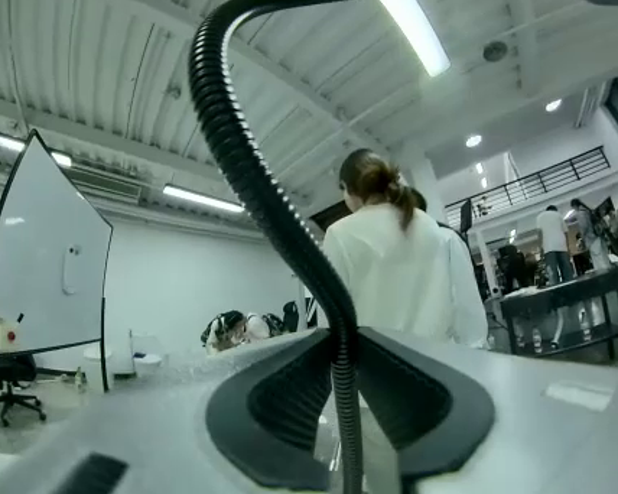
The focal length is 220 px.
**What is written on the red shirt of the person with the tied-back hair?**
The shirt is white, not red.

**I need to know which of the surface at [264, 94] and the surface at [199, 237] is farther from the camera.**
the surface at [199, 237]

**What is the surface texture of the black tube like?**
Ribbed

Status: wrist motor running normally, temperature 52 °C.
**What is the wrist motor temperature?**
52 °C

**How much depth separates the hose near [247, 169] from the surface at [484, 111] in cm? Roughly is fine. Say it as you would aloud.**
one hundred sixty-one centimetres

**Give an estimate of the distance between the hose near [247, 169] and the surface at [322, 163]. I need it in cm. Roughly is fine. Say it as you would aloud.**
three hundred three centimetres

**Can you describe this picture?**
A wide-angle view of a bright white indoor workspace, with a black corrugated tube in the foreground, a person with tied-back hair facing away, and other people around the room.

